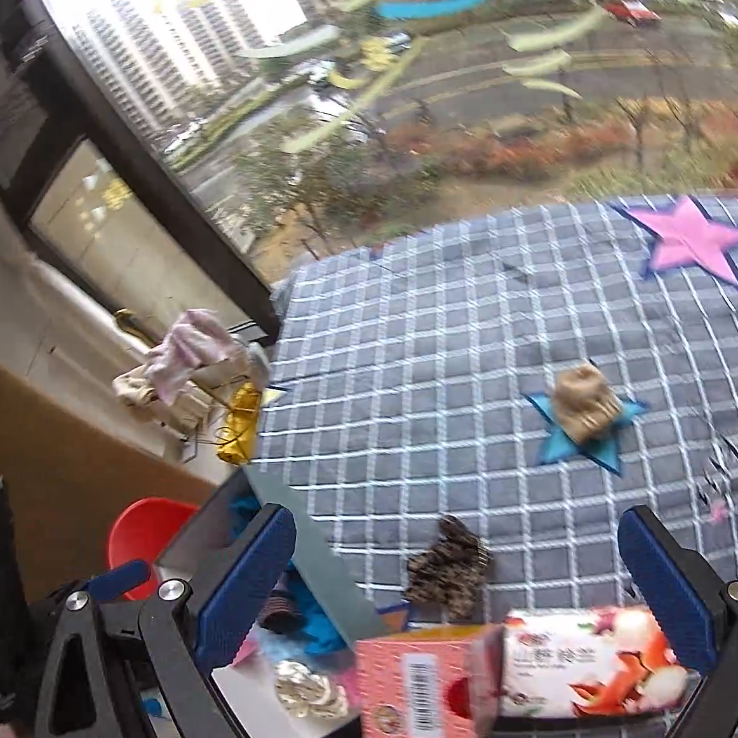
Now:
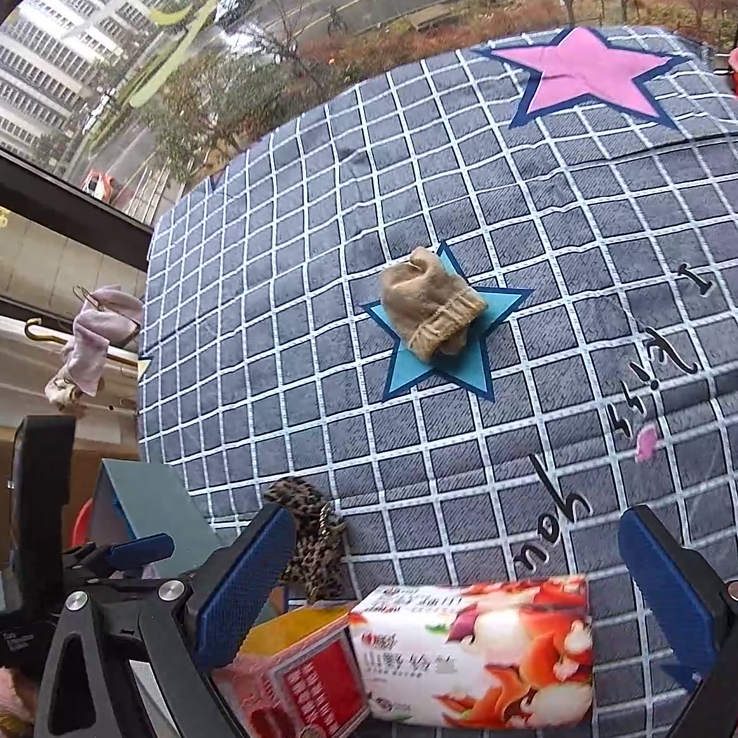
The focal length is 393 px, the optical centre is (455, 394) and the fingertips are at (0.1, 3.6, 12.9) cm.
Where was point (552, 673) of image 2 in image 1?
[664, 657]
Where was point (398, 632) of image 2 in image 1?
[552, 630]
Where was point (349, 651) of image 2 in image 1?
[500, 652]
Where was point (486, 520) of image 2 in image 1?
[607, 560]
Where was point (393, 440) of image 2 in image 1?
[542, 497]
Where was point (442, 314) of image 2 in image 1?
[602, 411]
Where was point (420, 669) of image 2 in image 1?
[565, 660]
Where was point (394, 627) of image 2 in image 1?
[548, 626]
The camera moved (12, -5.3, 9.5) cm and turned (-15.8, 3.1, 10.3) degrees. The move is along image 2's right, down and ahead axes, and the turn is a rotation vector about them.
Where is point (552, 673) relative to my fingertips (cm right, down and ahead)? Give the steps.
In image 1: (664, 657)
Lens distortion: too large to triangulate
Depth ≈ 17.5 cm
Right of the camera ≈ 5.5 cm
Down from the camera ≈ 15.7 cm
Offset = (right, down, depth) - fingertips = (5.5, 15.7, 17.5) - (0.1, 3.6, 12.9) = (5.4, 12.1, 4.6) cm
Is that point where the fingertips would close? no
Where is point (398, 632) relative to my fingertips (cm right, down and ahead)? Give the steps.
In image 1: (552, 630)
Lens distortion: too large to triangulate
Depth ≈ 20.5 cm
Right of the camera ≈ -3.4 cm
Down from the camera ≈ 14.5 cm
Offset = (right, down, depth) - fingertips = (-3.4, 14.5, 20.5) - (0.1, 3.6, 12.9) = (-3.5, 10.9, 7.6) cm
Is that point where the fingertips would close? no
